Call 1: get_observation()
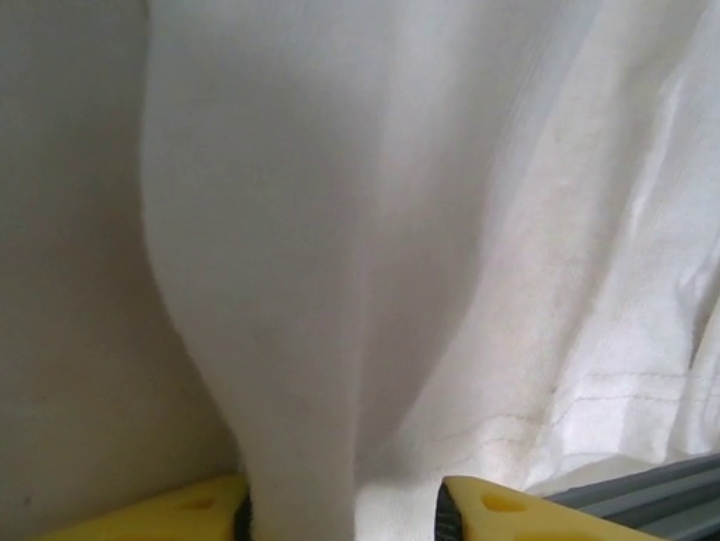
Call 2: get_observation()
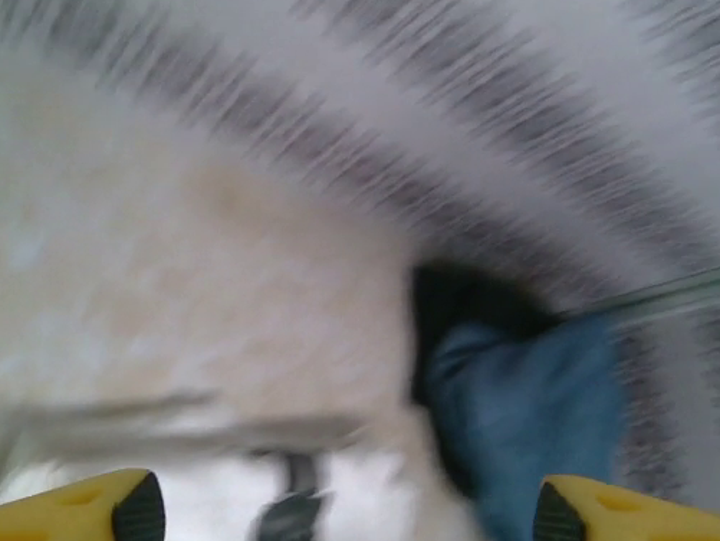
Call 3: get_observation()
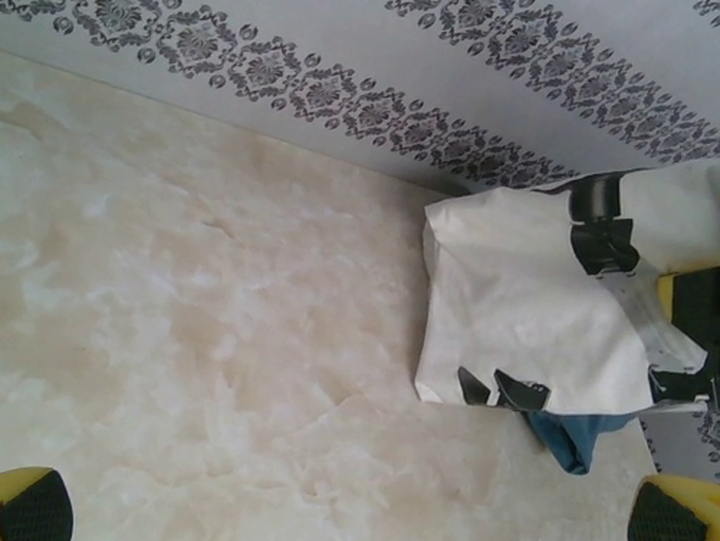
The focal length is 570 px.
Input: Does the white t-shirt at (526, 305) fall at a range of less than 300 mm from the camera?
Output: no
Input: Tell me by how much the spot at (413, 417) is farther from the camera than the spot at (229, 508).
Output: 137 mm
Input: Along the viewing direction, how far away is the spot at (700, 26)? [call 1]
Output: 101 mm
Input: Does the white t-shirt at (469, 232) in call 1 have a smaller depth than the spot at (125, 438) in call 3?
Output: yes
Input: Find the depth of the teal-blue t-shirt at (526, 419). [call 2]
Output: 564 mm
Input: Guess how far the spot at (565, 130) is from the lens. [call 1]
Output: 96 mm
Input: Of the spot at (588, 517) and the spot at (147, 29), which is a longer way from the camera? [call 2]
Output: the spot at (147, 29)
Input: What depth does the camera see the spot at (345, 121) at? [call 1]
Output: 68 mm
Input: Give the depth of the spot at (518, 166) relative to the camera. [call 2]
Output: 502 mm
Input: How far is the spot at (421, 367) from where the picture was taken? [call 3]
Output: 512 mm
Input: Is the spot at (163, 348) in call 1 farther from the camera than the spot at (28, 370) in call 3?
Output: no
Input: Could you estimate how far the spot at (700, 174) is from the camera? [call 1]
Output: 121 mm
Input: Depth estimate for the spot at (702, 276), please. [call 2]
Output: 751 mm
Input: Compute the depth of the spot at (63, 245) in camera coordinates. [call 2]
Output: 354 mm
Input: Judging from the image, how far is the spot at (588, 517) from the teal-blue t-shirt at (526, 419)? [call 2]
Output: 519 mm
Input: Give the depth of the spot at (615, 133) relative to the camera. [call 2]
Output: 465 mm
